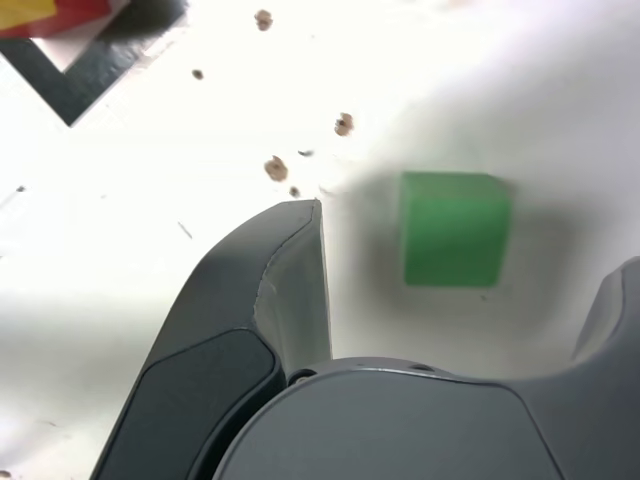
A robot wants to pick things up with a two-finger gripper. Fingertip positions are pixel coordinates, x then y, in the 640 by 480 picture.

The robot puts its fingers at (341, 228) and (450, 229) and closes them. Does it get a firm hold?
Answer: No

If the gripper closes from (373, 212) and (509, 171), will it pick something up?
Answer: Yes

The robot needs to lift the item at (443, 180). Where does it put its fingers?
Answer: [[434, 125], [452, 292]]

